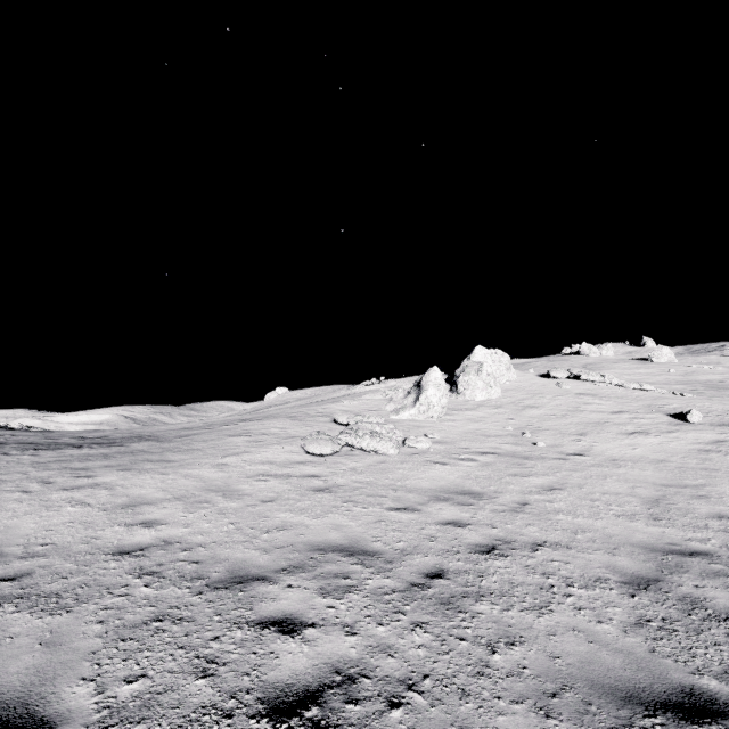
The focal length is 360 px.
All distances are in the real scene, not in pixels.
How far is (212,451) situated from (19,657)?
29.8 feet

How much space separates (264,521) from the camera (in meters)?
7.10

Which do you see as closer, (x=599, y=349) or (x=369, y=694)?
(x=369, y=694)

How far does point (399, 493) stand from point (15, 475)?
1027cm

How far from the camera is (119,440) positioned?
16.7 metres

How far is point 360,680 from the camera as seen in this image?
11.3ft

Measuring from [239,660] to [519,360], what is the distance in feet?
242

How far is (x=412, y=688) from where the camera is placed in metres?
3.38

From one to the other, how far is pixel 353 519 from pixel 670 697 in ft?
16.2

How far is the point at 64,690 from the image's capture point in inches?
125

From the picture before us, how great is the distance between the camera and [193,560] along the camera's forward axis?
556cm

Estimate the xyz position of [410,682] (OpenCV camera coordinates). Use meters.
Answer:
(0.44, 3.01, 3.45)

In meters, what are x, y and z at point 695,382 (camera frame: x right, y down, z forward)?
(30.61, 1.63, 33.72)

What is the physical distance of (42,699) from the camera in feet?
10.1

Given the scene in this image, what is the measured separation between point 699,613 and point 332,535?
525cm

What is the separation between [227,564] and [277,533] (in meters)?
1.23

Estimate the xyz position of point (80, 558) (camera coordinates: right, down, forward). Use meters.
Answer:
(-4.34, 2.97, 5.57)

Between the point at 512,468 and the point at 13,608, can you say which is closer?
the point at 13,608

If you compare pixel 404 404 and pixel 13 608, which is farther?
pixel 404 404

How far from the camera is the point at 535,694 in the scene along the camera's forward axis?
338 cm

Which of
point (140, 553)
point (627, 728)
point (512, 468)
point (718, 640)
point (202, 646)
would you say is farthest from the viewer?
point (512, 468)

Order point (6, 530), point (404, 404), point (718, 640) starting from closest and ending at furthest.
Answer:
1. point (718, 640)
2. point (6, 530)
3. point (404, 404)

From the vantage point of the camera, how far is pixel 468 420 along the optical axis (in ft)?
55.4
